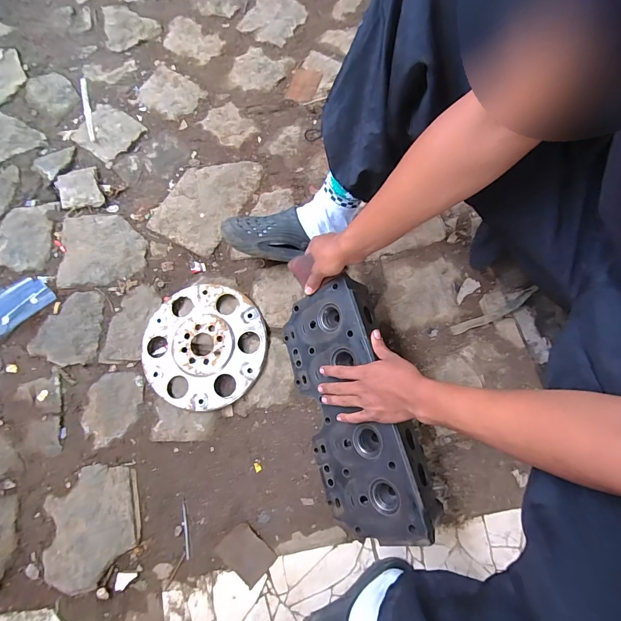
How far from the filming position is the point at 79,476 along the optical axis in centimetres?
68.9

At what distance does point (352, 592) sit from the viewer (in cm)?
61.4

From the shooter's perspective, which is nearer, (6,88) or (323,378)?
(323,378)

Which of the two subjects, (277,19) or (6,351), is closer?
(6,351)

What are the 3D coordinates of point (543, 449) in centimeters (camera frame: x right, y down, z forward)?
(21.4, 12.8, 32.5)

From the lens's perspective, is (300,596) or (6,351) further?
(6,351)

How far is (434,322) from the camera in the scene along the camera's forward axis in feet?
2.462

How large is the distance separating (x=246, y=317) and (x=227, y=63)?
0.749m

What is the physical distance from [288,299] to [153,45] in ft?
2.847

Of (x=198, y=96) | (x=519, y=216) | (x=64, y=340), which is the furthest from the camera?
(x=198, y=96)

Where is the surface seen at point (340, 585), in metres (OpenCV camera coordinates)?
(0.056, 0.506, 0.637)

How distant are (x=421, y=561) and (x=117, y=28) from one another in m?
1.527

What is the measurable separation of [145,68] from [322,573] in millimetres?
1318

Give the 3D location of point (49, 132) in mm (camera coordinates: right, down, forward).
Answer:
(-690, -470, 941)

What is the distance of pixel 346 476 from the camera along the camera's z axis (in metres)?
0.581

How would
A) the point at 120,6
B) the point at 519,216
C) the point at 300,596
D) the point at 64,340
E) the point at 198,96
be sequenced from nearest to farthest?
the point at 519,216 → the point at 300,596 → the point at 64,340 → the point at 198,96 → the point at 120,6

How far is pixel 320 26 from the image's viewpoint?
102.3cm

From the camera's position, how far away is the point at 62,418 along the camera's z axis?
2.362 feet

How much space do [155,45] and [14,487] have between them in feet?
3.810

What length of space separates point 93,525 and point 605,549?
2.564 feet

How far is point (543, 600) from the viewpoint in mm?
284

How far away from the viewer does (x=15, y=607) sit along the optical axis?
2.111ft

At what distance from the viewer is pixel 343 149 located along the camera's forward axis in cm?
56.8
